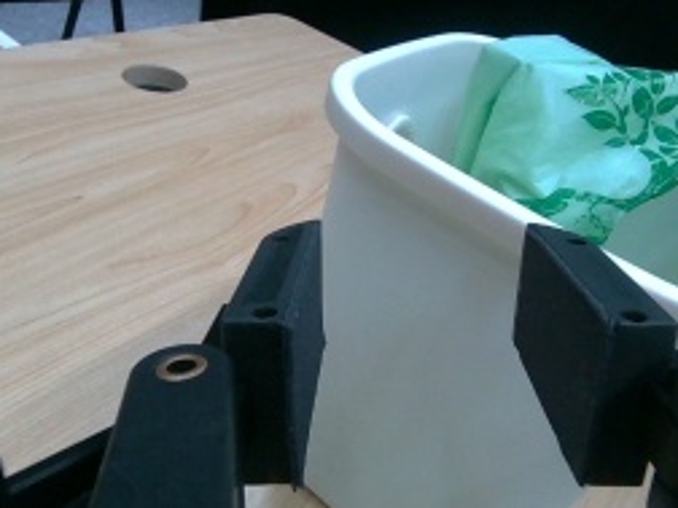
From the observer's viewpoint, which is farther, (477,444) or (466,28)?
(466,28)

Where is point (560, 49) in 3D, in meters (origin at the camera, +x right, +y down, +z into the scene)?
(0.076, -0.070, 0.195)

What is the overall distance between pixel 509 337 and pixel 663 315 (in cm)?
6.8

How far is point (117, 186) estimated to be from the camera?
0.354 meters

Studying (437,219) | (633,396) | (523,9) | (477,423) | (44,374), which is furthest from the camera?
(523,9)

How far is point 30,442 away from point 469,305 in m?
0.178

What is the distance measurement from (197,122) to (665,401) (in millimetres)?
412

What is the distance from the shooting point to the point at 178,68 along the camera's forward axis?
0.500 metres

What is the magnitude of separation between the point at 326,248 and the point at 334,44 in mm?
530

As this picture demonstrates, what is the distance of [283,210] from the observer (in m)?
0.375

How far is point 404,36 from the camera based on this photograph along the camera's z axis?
1.447 metres

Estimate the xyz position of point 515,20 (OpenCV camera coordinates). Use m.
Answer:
(0.394, -0.522, 1.278)

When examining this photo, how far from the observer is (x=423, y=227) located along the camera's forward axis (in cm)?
13.7

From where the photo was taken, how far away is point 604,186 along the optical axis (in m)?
0.176

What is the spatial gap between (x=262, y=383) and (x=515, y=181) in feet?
0.425

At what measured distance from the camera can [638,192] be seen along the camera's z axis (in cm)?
17.6

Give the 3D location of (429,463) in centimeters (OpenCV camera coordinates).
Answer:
(2.7, 6.3, 17.5)

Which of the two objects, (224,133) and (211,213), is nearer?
(211,213)

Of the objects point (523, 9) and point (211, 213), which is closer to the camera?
point (211, 213)

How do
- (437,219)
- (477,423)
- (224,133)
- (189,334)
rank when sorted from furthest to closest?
1. (224,133)
2. (189,334)
3. (477,423)
4. (437,219)

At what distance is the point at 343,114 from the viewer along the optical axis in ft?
0.443

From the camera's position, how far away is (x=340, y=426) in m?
0.193

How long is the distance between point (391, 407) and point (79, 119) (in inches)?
12.89
